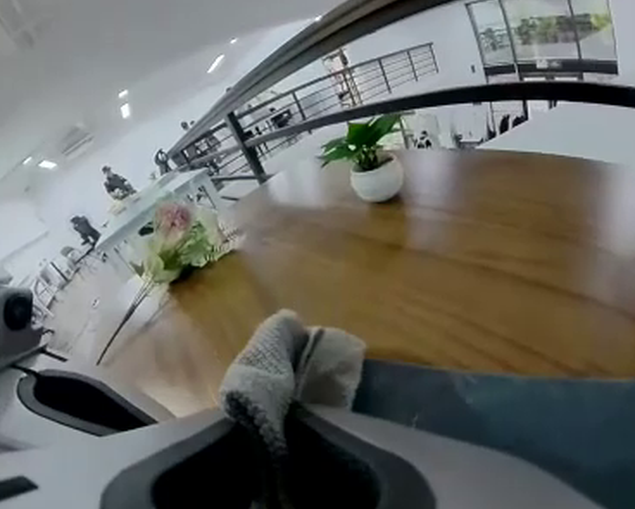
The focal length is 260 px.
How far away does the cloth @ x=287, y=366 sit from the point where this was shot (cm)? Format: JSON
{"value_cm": 10}
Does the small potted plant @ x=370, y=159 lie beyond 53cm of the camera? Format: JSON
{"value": false}
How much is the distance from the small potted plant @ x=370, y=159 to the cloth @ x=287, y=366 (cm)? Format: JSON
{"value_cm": 26}
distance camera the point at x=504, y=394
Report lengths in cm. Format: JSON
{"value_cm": 10}
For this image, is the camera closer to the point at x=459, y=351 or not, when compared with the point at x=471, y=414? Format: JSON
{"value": false}
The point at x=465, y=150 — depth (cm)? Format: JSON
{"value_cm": 34}
